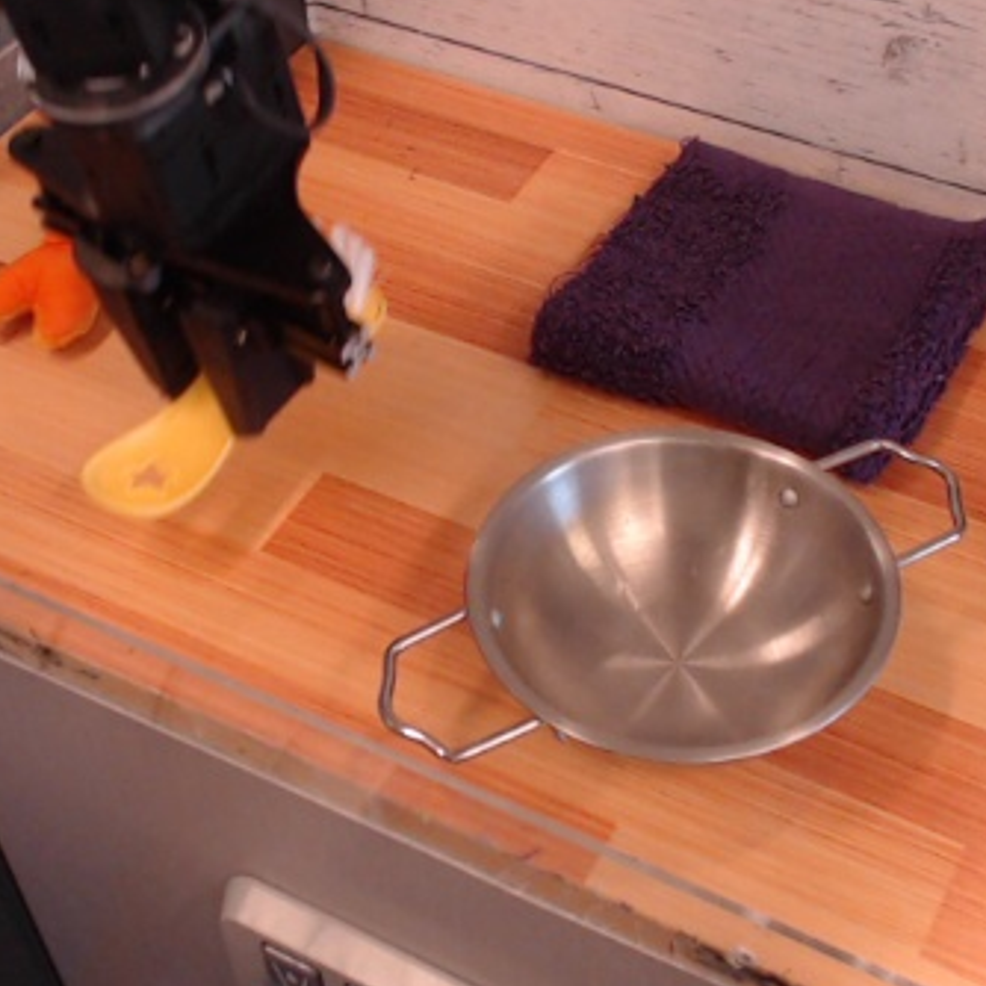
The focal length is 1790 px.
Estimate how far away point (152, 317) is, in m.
0.45
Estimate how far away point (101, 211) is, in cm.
41.4
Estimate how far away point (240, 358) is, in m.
0.42
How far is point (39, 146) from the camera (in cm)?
43.4
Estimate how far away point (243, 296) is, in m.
0.41
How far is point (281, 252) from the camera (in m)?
0.40
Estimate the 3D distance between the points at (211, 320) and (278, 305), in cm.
1.6
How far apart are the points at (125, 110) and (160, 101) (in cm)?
0.8
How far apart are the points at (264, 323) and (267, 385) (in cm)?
3.2
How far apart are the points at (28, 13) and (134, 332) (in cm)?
10.4
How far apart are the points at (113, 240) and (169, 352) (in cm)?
3.7
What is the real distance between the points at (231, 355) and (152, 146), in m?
0.06
